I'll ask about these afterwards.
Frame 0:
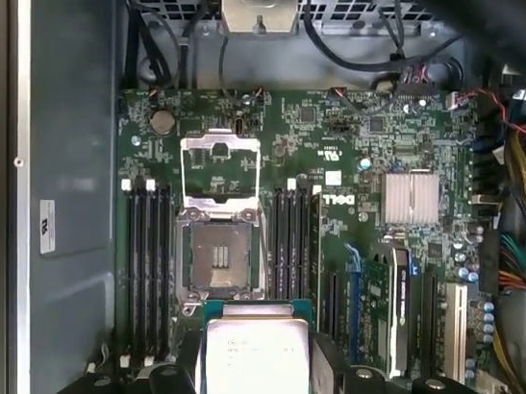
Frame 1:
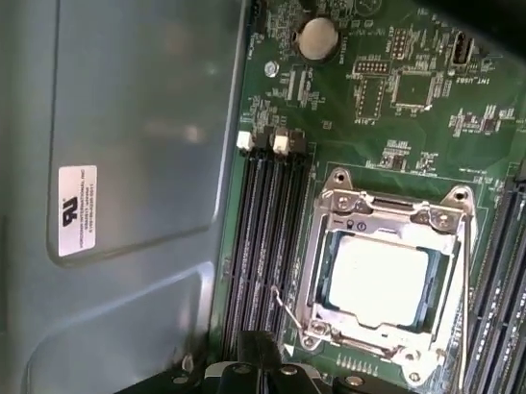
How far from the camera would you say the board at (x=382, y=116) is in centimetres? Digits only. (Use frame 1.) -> 18.4
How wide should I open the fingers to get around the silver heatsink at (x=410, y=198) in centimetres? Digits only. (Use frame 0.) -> 4.8
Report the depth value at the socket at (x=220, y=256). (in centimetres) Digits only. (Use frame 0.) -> 32.2
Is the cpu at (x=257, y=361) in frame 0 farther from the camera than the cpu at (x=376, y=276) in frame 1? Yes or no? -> no
